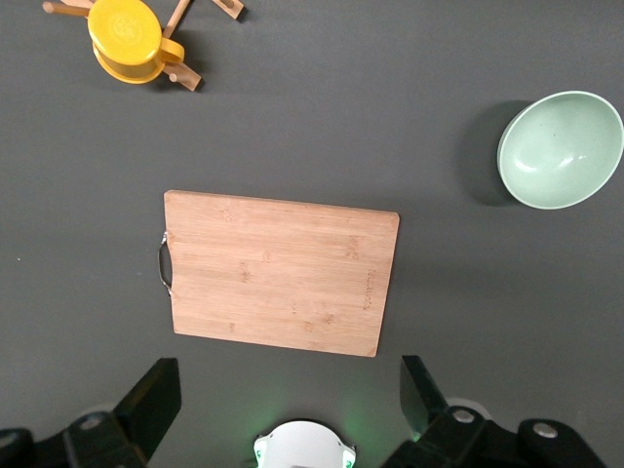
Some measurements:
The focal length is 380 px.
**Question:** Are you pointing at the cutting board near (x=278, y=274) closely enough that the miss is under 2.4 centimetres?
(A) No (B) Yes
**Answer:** (A)

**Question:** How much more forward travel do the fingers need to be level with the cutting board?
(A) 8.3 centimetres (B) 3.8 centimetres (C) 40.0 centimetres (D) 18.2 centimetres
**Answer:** (C)

